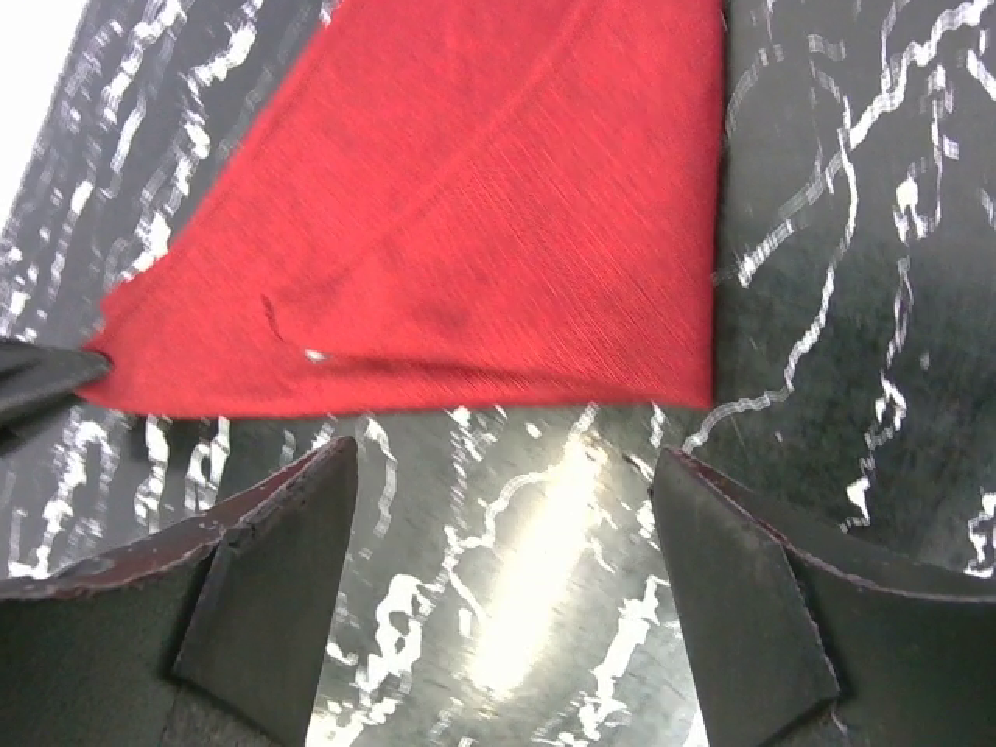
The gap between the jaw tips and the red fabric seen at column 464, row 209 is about 18.0 cm.
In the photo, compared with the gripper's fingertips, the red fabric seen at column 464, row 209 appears higher.
